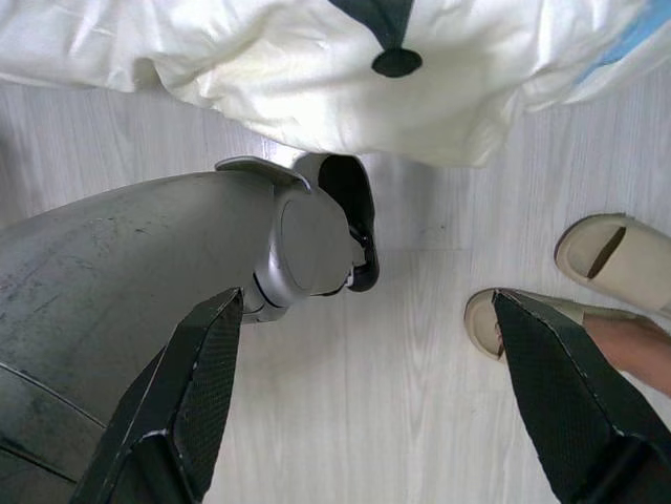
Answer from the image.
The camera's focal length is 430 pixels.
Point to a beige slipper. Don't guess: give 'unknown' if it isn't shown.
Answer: (x=481, y=321)
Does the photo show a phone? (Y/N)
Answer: N
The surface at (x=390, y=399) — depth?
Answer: 672 mm
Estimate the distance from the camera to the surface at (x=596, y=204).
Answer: 597 mm
